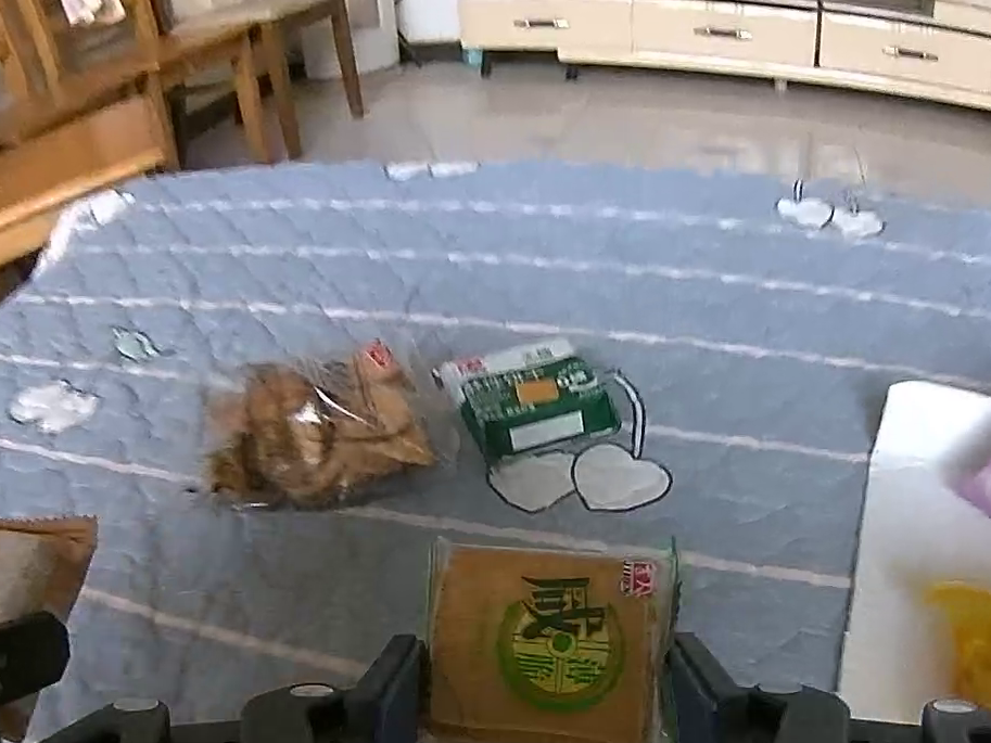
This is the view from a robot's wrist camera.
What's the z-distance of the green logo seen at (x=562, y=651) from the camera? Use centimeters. About 12.4 centimeters from the camera.
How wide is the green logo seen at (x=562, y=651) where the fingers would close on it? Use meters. That'd be about 0.019 meters.
